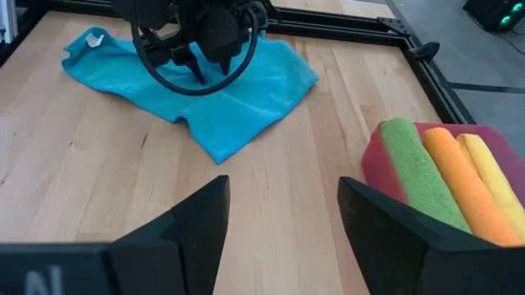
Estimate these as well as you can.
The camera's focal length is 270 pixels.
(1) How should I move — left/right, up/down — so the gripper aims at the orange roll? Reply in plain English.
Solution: 9.3 in to the right and 4.9 in down in the gripper's frame.
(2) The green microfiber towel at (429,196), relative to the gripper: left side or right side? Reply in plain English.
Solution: The answer is right.
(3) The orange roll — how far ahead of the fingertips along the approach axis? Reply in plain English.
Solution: Approximately 5.5 in.
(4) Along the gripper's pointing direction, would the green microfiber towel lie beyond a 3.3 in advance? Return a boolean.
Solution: True
